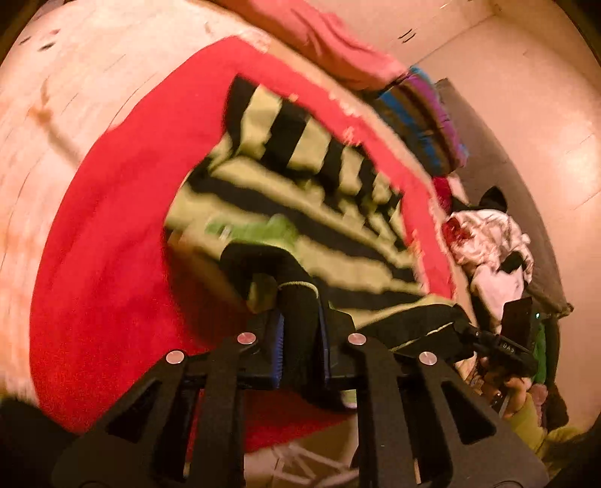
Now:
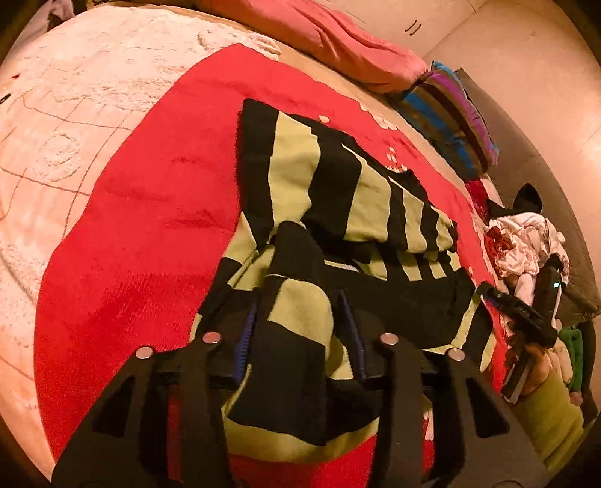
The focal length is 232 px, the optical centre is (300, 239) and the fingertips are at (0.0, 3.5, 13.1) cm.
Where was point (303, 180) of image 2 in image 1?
[265, 124]
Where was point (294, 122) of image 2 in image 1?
[268, 92]
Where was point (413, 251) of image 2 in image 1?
[346, 190]
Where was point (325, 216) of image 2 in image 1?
[276, 147]
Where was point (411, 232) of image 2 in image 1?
[346, 176]
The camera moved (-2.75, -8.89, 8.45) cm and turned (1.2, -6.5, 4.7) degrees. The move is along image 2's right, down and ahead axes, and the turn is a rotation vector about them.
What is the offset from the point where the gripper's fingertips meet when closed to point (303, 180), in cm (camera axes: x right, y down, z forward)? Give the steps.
In image 1: (265, 124)
Lens distortion: too large to triangulate
Depth ≈ 19.3 cm
Right of the camera = (x - centre x) * depth / focal length = (303 - 300) * 19.3 / 232 = 0.2 cm
Down from the camera = (y - centre y) * depth / focal length = (180 - 239) * 19.3 / 232 = -4.9 cm
From the fingertips = (right, down, depth) - fingertips = (0.2, -4.9, 19.3) - (0.0, 3.5, 13.1) = (0.2, -8.4, 6.2) cm
Between the fingers? no
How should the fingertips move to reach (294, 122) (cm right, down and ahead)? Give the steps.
In image 1: (268, 92)
Lens distortion: too large to triangulate
Depth ≈ 23.0 cm
Right of the camera ≈ -0.6 cm
Down from the camera ≈ -12.8 cm
From the fingertips = (right, down, depth) - fingertips = (-0.6, -12.8, 23.0) - (0.0, 3.5, 13.1) = (-0.6, -16.3, 9.9) cm
Between the fingers? no
